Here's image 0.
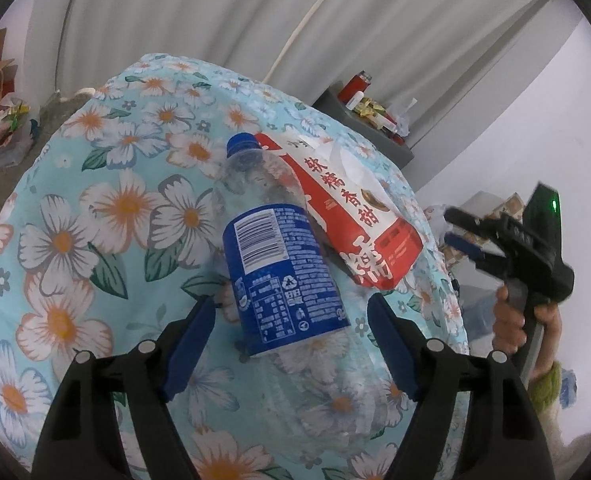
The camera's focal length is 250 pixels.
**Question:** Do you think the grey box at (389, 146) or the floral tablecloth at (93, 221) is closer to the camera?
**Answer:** floral tablecloth

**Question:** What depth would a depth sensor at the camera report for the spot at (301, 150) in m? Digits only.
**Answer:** 0.254

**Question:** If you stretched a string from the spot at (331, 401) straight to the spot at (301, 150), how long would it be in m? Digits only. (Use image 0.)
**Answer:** 0.242

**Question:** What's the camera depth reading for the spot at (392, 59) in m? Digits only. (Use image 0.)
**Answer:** 0.993

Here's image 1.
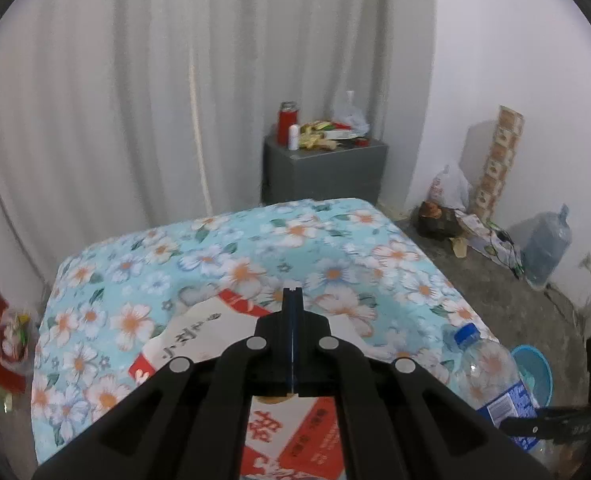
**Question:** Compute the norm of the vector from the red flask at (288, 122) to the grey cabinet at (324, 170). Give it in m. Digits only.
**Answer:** 0.262

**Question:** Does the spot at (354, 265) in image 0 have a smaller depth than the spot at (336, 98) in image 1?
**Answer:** Yes.

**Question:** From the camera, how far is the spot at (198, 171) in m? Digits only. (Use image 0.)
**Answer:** 0.201

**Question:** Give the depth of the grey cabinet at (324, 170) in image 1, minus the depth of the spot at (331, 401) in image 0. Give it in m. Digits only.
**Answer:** 0.837

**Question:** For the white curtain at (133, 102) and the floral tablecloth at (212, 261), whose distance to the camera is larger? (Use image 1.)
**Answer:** white curtain

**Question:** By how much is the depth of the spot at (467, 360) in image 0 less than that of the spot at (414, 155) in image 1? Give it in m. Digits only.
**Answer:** 1.075

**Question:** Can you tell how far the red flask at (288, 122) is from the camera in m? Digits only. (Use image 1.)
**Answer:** 0.971

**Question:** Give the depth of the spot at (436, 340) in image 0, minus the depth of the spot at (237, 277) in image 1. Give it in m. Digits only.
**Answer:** -0.235

